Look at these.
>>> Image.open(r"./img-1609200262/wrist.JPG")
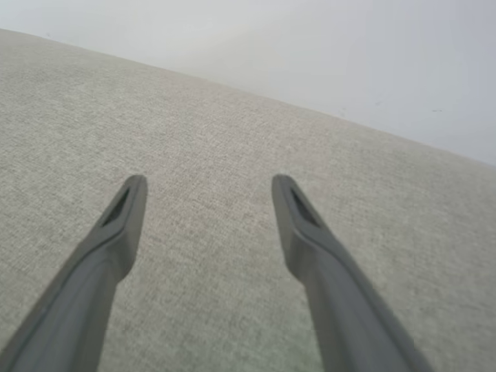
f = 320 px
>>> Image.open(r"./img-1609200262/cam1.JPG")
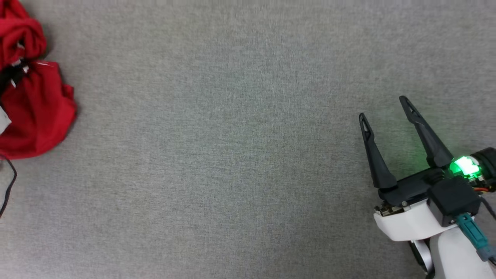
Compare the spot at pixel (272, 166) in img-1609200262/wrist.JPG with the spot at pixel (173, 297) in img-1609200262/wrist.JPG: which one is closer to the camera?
spot at pixel (173, 297) in img-1609200262/wrist.JPG
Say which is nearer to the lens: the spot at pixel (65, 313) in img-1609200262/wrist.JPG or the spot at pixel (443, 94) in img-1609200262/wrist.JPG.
spot at pixel (65, 313) in img-1609200262/wrist.JPG
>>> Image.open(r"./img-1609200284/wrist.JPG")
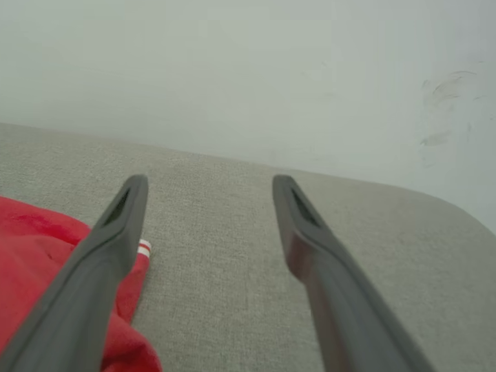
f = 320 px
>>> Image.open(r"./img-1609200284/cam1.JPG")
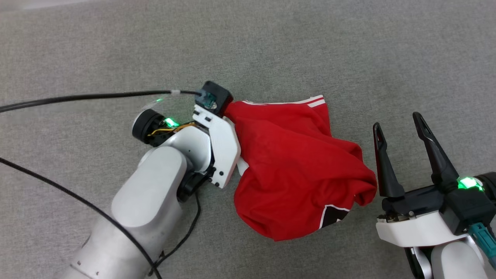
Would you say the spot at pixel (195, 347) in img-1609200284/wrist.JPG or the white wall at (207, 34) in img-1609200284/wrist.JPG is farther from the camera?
white wall at (207, 34) in img-1609200284/wrist.JPG
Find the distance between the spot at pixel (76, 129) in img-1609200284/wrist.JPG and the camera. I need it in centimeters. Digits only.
57.2
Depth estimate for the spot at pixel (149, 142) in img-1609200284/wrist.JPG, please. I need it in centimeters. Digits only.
59.0
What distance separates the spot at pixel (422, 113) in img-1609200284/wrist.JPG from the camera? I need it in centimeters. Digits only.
57.5
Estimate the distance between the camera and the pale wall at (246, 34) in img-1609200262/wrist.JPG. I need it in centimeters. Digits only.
46.8
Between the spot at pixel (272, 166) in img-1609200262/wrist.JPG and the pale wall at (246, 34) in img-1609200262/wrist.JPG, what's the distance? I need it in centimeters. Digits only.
34.5
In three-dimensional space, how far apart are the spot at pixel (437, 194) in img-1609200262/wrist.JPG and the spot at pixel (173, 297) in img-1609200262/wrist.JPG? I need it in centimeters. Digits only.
17.7
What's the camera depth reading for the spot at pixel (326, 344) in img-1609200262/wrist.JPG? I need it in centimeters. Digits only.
7.0
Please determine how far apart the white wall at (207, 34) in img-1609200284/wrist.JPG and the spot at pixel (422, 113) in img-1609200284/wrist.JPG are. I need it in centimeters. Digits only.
39.3
